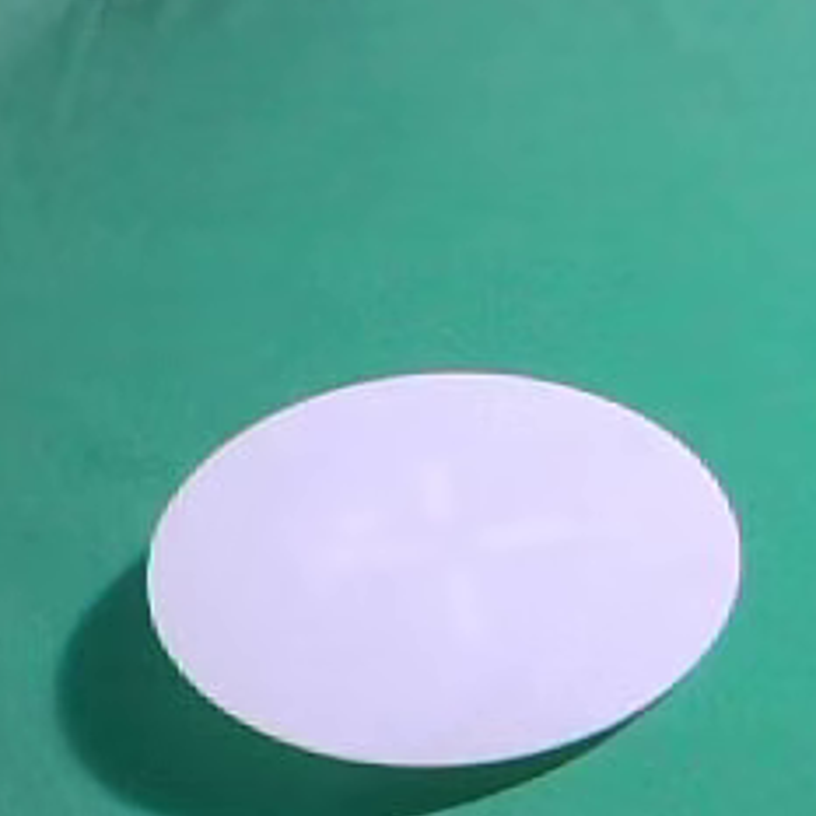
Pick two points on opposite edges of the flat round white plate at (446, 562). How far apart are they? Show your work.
True size ≈ 11.8 cm
Edge pixels: (148, 569), (740, 569)
Size in pixels = 740 - 148 = 592 px
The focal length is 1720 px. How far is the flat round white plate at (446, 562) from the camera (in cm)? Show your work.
Depth = focal length · true size / size in pixels = 1720 · 11.8 / 592 = 34.3 cm
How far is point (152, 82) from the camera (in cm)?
57.4
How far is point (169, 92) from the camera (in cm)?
56.5
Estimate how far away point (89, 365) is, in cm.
43.6
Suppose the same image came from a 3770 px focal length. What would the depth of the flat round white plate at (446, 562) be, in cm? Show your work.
Depth = focal length · true size / size in pixels = 3770 · 11.8 / 592 = 75.1 cm
